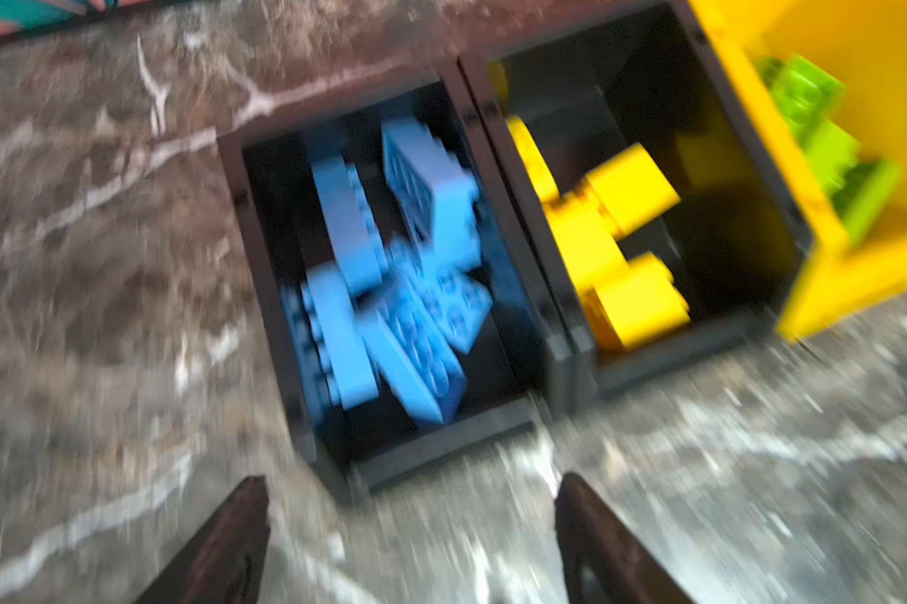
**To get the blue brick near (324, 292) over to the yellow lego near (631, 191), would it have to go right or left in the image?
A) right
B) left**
A) right

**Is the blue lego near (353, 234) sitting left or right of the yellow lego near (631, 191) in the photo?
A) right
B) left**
B) left

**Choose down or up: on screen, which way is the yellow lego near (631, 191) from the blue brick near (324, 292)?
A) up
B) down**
A) up

